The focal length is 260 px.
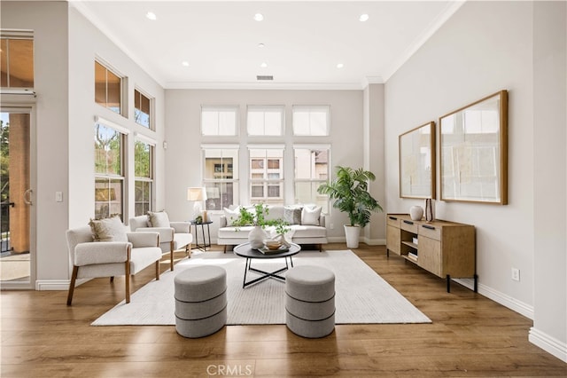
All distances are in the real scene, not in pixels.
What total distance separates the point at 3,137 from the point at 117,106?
1.53m

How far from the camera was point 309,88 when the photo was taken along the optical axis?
19.7 feet

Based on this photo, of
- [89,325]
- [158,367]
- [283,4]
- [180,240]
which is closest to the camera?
[158,367]

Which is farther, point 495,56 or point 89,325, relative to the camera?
point 495,56

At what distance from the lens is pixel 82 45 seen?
345 cm

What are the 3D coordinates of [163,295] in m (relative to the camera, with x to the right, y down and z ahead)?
(-1.37, 1.22, 2.98)

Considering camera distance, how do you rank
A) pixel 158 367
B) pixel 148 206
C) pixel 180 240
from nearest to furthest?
pixel 158 367
pixel 180 240
pixel 148 206

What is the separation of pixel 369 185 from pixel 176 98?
478cm

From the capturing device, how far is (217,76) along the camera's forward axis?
18.2ft

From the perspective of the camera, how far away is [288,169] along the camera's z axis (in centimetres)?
604

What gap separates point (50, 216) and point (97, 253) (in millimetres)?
1063

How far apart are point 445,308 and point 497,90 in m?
2.34

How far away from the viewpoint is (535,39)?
2039 millimetres

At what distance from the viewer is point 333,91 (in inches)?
239

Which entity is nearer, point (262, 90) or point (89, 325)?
point (89, 325)

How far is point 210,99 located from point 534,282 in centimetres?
604

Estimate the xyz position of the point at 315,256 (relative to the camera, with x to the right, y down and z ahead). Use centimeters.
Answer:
(58, 122, 470)

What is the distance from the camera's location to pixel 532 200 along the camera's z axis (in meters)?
2.41

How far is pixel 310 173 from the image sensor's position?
241 inches

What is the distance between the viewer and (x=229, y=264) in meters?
4.21

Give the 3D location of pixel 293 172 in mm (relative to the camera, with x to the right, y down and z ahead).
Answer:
(236, -379, 6043)

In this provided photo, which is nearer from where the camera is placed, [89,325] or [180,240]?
[89,325]

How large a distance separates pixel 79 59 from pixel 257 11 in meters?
2.40
